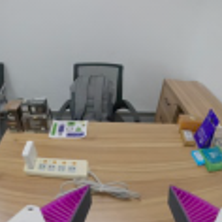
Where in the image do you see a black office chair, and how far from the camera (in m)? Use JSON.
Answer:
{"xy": [117, 76], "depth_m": 1.352}

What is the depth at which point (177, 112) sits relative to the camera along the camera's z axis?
1255 mm

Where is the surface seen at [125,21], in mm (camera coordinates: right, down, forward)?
(120, -950, 1555)

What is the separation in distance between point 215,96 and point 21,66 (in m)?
2.15

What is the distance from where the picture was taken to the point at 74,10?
145.1cm

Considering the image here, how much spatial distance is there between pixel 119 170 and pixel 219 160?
0.48 metres

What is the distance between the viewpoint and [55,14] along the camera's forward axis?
4.761 ft

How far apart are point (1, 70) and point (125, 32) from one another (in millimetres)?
1533

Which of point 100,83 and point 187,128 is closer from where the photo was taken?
point 187,128

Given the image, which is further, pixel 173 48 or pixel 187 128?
pixel 173 48

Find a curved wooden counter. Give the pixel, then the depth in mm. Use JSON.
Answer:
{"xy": [128, 170], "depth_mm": 634}

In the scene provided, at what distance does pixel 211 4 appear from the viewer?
1.24m

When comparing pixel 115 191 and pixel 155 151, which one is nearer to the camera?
pixel 115 191

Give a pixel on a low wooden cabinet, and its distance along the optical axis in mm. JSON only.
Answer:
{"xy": [185, 100], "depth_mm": 1194}

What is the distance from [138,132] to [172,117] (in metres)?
0.61

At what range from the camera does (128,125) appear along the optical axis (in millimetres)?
889

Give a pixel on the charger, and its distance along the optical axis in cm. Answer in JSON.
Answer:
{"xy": [29, 151], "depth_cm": 54.4}

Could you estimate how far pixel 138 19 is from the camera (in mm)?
1543

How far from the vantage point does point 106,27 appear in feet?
5.19

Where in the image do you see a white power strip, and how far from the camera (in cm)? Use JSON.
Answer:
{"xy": [53, 162], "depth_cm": 60.2}

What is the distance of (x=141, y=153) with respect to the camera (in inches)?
28.19

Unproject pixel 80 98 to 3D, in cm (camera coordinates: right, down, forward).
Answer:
(-23.3, -9.3, 121.7)
